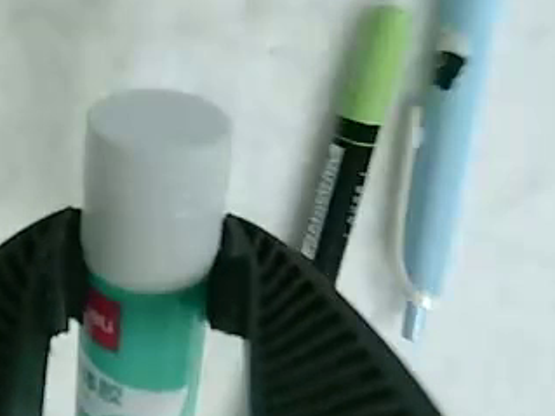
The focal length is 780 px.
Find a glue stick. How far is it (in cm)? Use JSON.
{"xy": [157, 173], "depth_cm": 11.7}
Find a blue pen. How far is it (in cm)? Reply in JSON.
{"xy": [467, 13], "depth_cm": 18.0}
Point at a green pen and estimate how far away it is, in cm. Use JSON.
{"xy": [354, 134], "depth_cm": 18.5}
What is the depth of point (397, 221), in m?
0.198
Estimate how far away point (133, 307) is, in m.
0.126
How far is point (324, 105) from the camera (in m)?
0.186
